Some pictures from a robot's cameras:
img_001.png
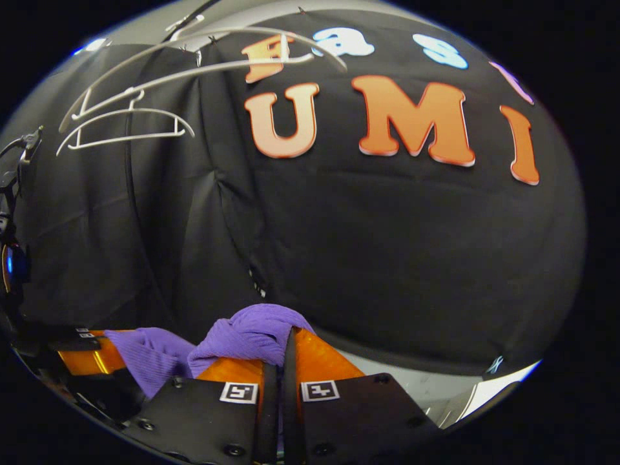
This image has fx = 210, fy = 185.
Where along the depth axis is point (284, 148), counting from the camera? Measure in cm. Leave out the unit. 72.7
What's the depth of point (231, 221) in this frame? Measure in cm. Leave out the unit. 101.9
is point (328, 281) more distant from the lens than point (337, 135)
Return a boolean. true
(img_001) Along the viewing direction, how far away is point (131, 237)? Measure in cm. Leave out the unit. 66.0
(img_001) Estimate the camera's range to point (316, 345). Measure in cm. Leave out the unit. 10.3
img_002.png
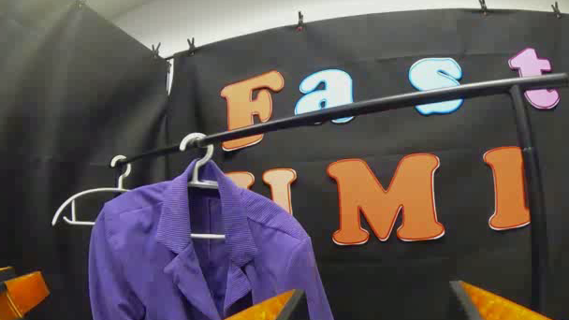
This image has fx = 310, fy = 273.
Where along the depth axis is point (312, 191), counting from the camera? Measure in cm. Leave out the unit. 106.7
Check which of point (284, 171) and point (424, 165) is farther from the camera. point (284, 171)
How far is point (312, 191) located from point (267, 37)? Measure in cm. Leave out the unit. 81.6
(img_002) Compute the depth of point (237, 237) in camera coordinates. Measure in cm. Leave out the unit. 52.4
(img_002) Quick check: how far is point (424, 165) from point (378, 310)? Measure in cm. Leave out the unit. 61.2
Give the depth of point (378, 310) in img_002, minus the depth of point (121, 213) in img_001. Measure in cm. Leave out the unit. 30.6
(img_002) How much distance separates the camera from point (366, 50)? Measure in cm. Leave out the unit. 109.8
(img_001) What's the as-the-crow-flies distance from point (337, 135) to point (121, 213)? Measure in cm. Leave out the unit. 91.9
